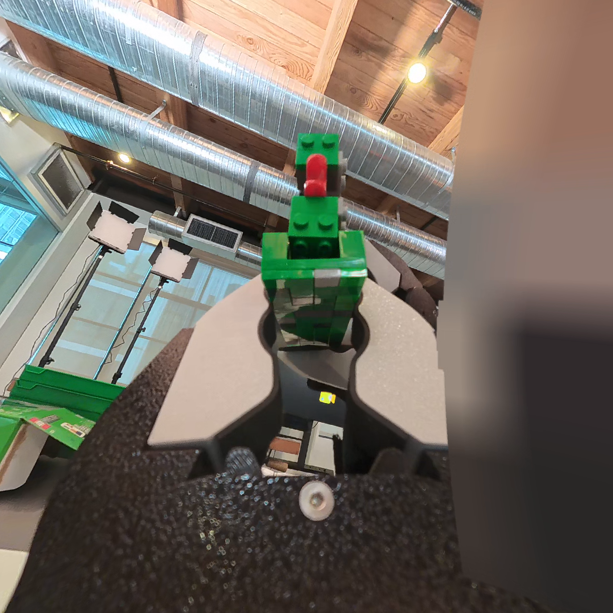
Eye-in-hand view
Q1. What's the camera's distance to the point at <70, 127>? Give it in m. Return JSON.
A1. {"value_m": 2.58}

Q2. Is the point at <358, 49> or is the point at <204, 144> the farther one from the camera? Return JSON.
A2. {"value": "point at <204, 144>"}

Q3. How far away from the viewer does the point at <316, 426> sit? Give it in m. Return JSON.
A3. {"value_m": 3.69}

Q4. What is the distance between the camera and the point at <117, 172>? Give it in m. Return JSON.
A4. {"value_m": 3.93}

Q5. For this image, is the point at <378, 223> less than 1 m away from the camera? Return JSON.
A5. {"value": false}

